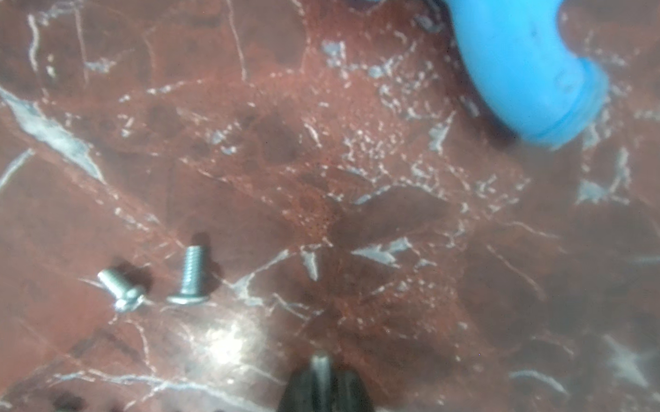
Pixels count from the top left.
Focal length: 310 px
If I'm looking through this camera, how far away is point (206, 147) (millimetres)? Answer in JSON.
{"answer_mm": 92}
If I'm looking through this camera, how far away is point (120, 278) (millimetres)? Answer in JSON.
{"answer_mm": 93}
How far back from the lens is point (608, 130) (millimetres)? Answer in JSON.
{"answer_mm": 89}
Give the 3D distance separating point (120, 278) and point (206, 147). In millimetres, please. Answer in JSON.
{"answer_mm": 45}
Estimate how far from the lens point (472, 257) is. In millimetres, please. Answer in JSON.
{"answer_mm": 93}
